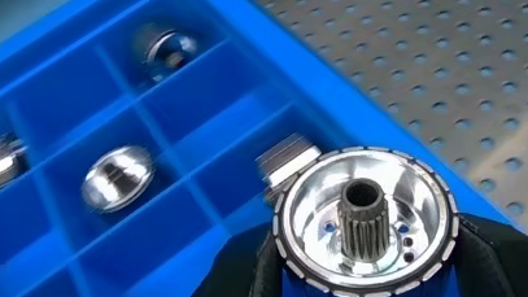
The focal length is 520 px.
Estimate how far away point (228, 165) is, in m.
0.217
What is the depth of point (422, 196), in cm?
10.4
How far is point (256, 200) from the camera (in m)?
0.234
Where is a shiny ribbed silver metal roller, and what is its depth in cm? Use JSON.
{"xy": [365, 225], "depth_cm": 9.4}
